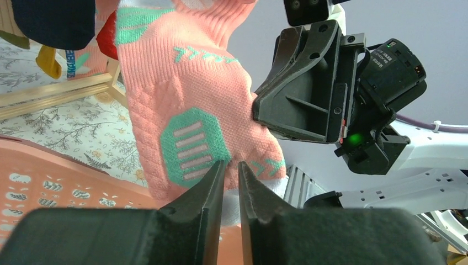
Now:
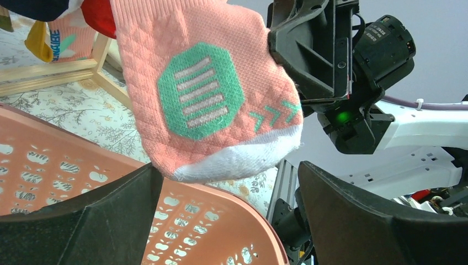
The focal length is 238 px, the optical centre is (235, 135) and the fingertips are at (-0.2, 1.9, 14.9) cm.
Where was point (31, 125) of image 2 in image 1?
[46, 158]
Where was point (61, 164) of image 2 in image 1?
[73, 191]
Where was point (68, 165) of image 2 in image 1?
[79, 192]
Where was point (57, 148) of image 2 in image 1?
[70, 177]
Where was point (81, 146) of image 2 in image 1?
[92, 176]
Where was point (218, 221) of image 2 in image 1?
[222, 241]
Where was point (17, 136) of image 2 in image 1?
[34, 167]
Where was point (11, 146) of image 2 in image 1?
[29, 176]
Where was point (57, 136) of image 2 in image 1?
[70, 167]
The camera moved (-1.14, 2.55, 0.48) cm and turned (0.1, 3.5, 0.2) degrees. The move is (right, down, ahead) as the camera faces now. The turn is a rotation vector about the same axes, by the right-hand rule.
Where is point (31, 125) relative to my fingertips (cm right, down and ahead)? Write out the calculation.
Same point in image 1: (46, 158)
Lens distortion: small
Without the rotation = (46, 158) rotated by (-0.1, -3.5, -0.2) degrees = (21, 160)
Disparity in y = 160 - 125 = 35 px
Pixels from centre = 160 - 135 = 25 px
Depth = (focal length × move down - pixels from centre × move ahead) / disparity = (238 × 2.55 - 25 × 0.48) / 35 = (606.9 - 12) / 35 = 594.9 / 35 = 17.0 cm
Right of the camera ≈ -14.8 cm
Down from the camera ≈ -0.7 cm
From the fingertips = (right, down, depth) - fingertips = (-14.8, -0.7, 17.0) - (-0.2, 1.9, 14.9) = (-14.6, -2.6, 2.1) cm
Would closing now pinch that exact spot? no
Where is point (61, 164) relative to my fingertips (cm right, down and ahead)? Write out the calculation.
Same point in image 1: (73, 191)
Lens distortion: small
Without the rotation = (73, 191) rotated by (-0.1, -3.5, -0.2) degrees = (51, 195)
Disparity in y = 195 - 164 = 31 px
Pixels from centre = 195 - 135 = 60 px
Depth = (focal length × move down - pixels from centre × move ahead) / disparity = (238 × 2.55 - 60 × 0.48) / 31 = (606.9 - 28.8) / 31 = 578.1 / 31 = 18.6 cm
Right of the camera ≈ -13.8 cm
Down from the camera ≈ 2.3 cm
From the fingertips = (right, down, depth) - fingertips = (-13.8, 2.3, 18.6) - (-0.2, 1.9, 14.9) = (-13.6, 0.4, 3.7) cm
Would closing now pinch that exact spot? no
